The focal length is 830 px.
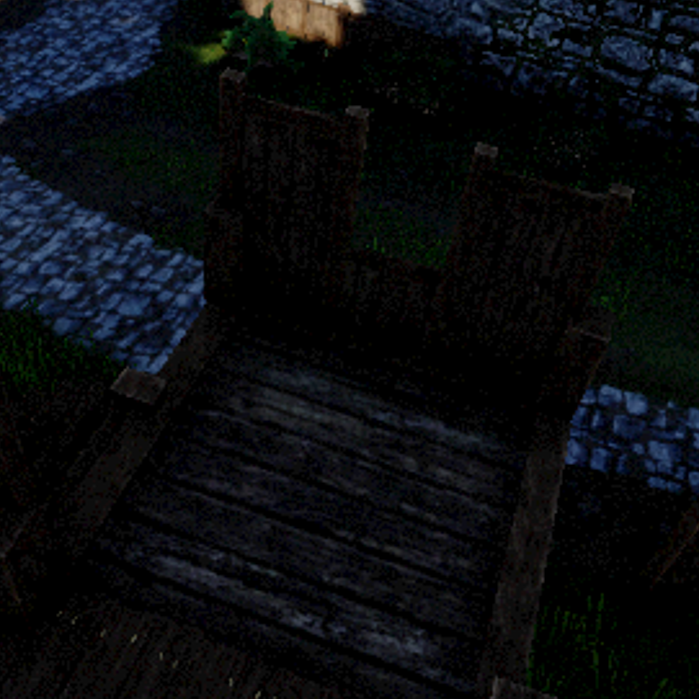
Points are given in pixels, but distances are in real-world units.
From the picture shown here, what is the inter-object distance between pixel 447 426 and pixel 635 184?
43.4ft

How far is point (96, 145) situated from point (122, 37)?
4.76m

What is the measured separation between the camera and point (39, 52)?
1882 cm

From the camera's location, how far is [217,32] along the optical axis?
66.7ft

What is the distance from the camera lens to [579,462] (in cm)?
992

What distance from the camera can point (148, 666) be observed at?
17.5 feet

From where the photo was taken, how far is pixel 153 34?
19888 millimetres

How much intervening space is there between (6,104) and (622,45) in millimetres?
13636

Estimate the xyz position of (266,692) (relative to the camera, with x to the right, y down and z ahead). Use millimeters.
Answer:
(-483, 2063, 5304)

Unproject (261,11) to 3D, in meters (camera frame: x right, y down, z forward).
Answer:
(-2.20, -8.67, 20.48)

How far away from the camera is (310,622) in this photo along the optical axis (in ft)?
18.7

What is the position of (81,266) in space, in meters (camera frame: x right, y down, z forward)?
(-4.24, -1.38, 13.37)

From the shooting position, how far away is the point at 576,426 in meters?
10.3

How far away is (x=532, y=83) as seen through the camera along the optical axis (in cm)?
1955

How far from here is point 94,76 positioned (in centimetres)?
1844
